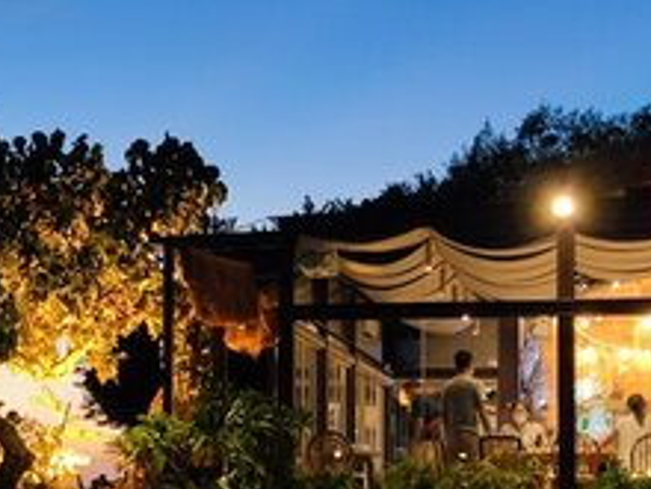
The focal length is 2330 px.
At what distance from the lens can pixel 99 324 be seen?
97.2ft

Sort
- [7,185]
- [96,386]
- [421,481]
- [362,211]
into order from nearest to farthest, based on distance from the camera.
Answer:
[421,481], [362,211], [7,185], [96,386]

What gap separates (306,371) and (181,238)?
1.80 m

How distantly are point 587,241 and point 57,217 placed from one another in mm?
9404

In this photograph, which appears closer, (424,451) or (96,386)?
(424,451)

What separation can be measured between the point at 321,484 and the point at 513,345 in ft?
21.5

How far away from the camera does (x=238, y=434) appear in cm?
1940

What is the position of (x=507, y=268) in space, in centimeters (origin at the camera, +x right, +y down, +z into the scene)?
(164, 22, 2141)

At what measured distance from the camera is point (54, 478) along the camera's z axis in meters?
29.3

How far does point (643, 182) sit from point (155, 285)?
10.3m

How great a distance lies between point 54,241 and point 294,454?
9.96 metres

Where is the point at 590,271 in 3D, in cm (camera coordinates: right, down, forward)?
(239, 25, 2145)

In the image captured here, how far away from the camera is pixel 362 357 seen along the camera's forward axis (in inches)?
978

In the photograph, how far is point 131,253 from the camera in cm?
2959

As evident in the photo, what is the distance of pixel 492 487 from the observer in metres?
18.4

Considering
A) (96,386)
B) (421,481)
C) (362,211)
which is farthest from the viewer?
(96,386)

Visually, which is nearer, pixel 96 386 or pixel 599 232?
pixel 599 232

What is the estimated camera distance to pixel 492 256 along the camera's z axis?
2142 cm

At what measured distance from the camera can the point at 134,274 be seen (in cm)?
2954

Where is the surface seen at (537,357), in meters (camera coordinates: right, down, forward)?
(2.23, 1.20, 25.01)

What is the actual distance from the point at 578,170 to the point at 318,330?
127 inches

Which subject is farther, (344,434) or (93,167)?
(93,167)

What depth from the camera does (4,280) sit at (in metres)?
28.6
